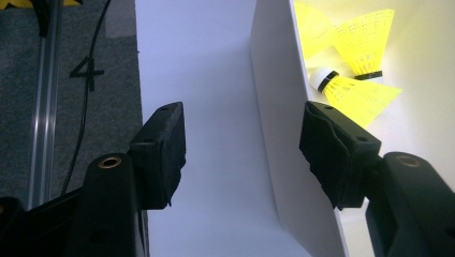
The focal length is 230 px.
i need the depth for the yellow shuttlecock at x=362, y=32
~23.4 cm

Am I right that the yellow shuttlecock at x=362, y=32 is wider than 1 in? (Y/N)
Y

